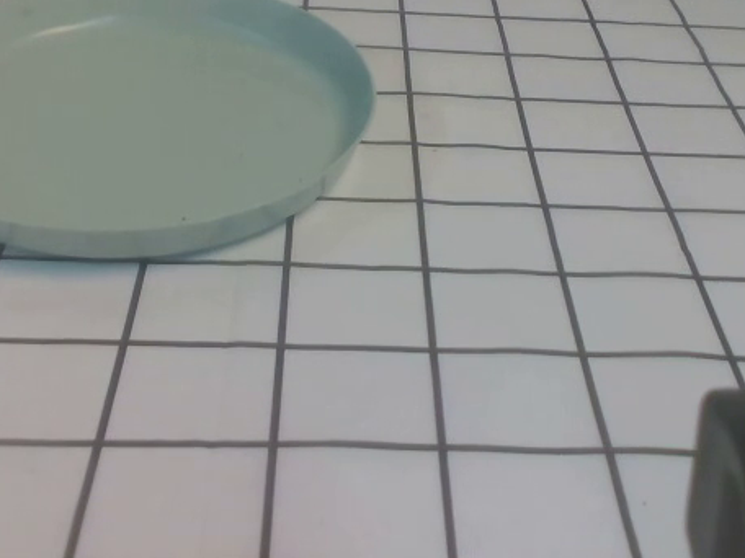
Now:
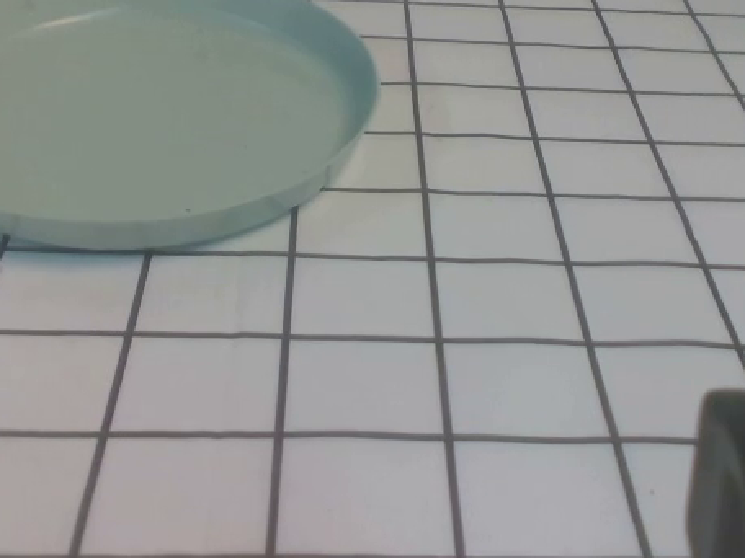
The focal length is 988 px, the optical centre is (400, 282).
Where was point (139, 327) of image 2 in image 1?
[134, 336]
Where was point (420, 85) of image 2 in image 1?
[416, 95]
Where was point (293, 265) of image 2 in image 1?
[288, 274]
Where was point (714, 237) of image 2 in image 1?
[708, 248]
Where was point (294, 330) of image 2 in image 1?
[289, 339]
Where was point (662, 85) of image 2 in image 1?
[656, 97]
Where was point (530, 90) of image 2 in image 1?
[525, 101]
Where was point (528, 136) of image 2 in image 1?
[523, 146]
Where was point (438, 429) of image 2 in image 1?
[432, 440]
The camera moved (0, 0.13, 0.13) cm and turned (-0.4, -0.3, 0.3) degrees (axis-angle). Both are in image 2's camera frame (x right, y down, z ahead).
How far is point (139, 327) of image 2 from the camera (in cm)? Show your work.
Match in image 1: (134, 336)
Lens distortion: small
With the camera's turn undone = (134, 336) rotated by (0.4, 0.3, -0.3) degrees = (140, 330)
Parallax in y = 330 - 327 = 3 px, too small to triangulate
Depth ~ 32.5 cm
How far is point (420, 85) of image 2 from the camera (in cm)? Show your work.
Match in image 1: (416, 95)
Lens distortion: small
With the camera's turn undone = (416, 95) rotated by (0.4, 0.3, -0.3) degrees = (420, 88)
Parallax in y = 88 - 85 = 3 px, too small to triangulate
Depth ~ 45.8 cm
